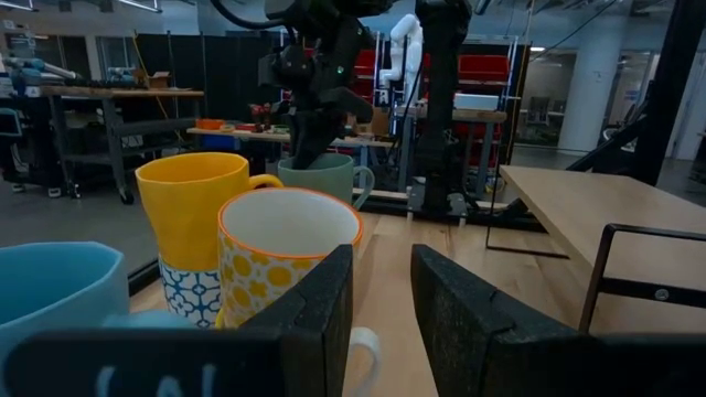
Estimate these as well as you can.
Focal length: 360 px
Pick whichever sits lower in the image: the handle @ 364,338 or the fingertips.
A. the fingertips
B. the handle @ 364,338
B
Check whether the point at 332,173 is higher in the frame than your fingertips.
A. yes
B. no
A
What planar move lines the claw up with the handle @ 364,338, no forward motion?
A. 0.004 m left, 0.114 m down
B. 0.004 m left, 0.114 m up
A
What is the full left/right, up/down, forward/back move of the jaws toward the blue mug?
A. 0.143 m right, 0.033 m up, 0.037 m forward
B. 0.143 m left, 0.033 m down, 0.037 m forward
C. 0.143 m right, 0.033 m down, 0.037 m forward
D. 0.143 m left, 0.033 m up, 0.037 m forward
B
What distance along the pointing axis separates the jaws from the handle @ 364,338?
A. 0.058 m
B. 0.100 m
B
